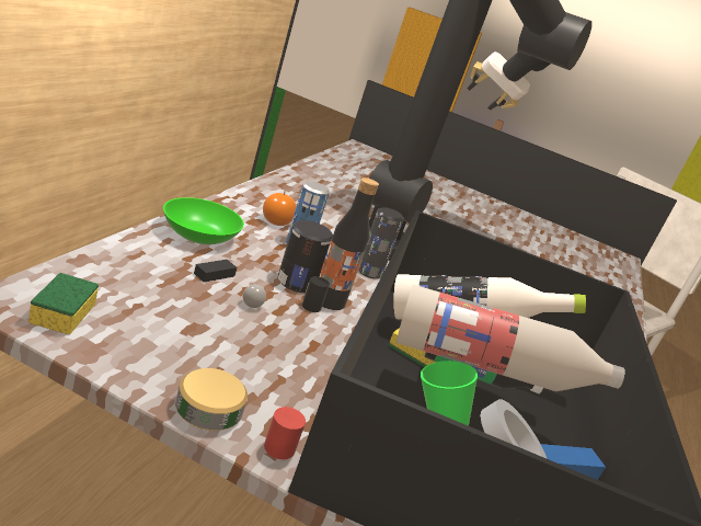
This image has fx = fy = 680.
the bowl located at (202, 220) depth: 1306 millimetres
est. distance the cup located at (449, 397) to the bowl located at (202, 220): 633 millimetres
lens-to-cup located at (449, 397) distance: 910 millimetres
camera-to-ball located at (254, 296) distance: 1076 millimetres
depth of the cylinder located at (315, 294): 1130 millimetres
distance from camera to point (343, 241): 1121 millimetres
line length the ball located at (254, 296) to the cylinder located at (315, 294): 109 millimetres
measured depth of point (538, 10): 1285 millimetres
